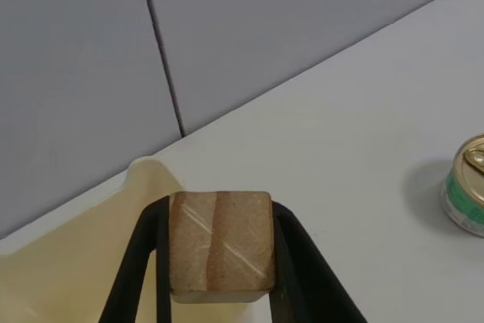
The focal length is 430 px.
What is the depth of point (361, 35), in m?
0.413
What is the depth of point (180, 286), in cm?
10.9
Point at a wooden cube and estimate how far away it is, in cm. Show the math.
Location: (221, 242)
Edge pixels: (168, 247), (273, 247)
Size in pixels = 273 - 168 = 105 px
Physical size: about 2.7 cm
Distance from the camera = focal length * physical size / size in pixels = 430 * 2.7 / 105 = 11.1 cm
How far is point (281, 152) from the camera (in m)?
0.367
